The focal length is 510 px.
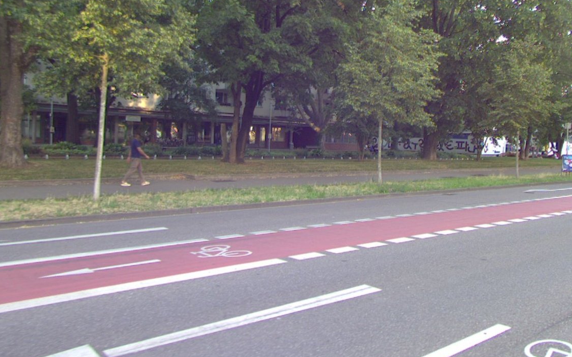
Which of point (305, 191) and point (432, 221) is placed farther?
point (305, 191)

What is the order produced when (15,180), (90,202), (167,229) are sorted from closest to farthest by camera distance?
(167,229), (90,202), (15,180)

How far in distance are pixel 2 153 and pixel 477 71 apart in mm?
22370

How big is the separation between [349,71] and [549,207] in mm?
7553

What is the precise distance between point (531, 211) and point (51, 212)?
1082 centimetres

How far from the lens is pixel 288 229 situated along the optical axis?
30.2ft

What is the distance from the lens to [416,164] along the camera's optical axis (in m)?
27.7

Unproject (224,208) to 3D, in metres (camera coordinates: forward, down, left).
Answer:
(12.28, 0.70, 1.47)

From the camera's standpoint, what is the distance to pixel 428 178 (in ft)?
72.8

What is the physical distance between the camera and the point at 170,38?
1181 cm

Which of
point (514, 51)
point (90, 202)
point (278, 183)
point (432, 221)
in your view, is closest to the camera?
point (432, 221)

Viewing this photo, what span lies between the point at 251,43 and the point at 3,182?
832 centimetres

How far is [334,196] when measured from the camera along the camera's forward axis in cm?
1472

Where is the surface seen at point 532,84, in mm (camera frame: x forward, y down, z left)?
(23919, -4326, -11759)

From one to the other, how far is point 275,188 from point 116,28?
7229mm

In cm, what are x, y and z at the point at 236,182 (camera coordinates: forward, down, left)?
(1746, 14, 170)

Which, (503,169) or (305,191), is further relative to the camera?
(503,169)

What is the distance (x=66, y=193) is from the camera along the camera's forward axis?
43.9 ft

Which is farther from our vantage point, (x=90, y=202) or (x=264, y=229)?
(x=90, y=202)

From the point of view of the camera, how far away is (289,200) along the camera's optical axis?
13569 mm

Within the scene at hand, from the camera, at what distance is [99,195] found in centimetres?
1321

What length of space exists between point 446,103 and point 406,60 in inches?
484

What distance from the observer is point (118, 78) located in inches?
435
